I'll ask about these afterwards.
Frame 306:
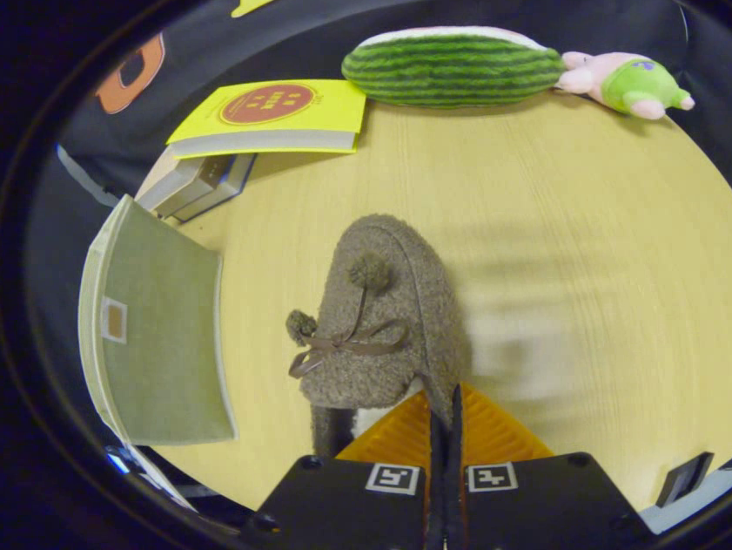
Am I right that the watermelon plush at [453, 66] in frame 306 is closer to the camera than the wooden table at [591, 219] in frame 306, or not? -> No
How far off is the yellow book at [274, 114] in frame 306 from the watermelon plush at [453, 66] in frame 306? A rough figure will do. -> 228 millimetres
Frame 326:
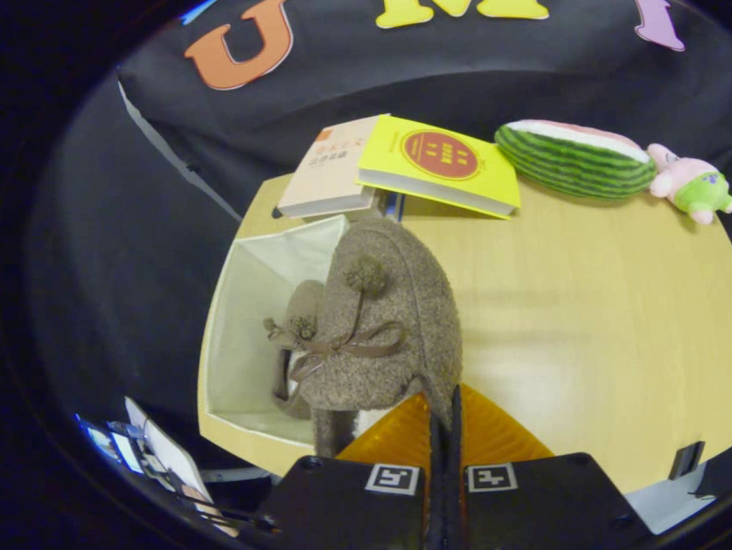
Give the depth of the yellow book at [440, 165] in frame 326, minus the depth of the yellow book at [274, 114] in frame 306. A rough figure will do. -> 99 millimetres
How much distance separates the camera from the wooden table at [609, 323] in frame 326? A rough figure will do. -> 265 millimetres
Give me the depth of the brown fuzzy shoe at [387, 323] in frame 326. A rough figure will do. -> 132 millimetres
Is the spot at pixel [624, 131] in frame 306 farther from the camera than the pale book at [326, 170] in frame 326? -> No
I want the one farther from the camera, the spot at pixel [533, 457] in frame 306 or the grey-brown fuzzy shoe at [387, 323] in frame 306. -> The grey-brown fuzzy shoe at [387, 323] in frame 306
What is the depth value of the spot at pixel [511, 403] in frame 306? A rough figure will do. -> 156 millimetres
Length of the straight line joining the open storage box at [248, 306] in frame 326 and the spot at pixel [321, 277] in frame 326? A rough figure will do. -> 131 millimetres
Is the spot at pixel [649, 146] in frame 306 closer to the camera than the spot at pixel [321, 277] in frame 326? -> Yes
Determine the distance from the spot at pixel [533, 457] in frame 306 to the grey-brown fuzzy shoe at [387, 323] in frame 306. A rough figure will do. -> 95 millimetres
